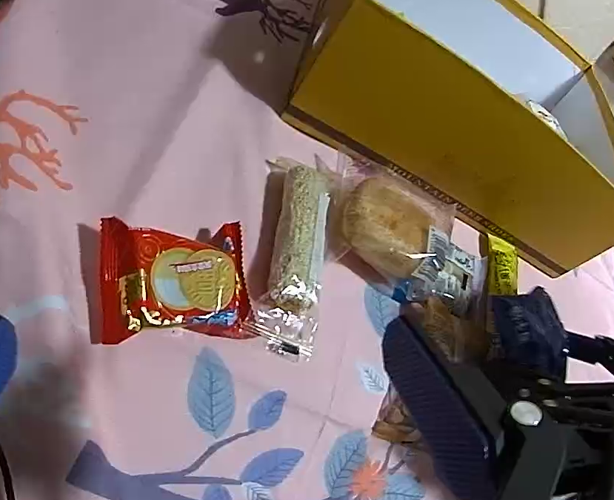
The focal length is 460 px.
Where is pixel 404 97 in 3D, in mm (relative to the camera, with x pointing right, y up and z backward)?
(69, 98, -288)

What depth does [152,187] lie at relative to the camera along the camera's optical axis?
25.9 centimetres

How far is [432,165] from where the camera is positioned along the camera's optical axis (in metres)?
0.334

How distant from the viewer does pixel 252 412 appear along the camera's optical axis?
9.29 inches

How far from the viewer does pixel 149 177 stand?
26.1 centimetres

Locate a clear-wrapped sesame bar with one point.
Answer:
[295, 246]

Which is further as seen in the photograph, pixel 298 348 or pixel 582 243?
pixel 582 243

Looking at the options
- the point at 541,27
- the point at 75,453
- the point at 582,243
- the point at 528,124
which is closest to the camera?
the point at 75,453

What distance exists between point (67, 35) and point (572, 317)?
529 mm

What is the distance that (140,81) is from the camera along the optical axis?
28.6cm

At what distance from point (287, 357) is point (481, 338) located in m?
0.148

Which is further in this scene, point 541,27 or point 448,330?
point 541,27

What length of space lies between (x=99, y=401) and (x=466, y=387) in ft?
0.582

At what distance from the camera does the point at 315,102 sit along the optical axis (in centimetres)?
30.9

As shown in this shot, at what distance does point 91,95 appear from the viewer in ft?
0.863

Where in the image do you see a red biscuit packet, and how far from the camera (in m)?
(171,283), 0.218 m

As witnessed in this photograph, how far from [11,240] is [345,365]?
20.2 cm

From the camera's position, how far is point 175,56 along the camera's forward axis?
310 millimetres

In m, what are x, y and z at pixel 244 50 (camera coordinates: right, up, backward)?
(-0.047, 0.162, -0.344)
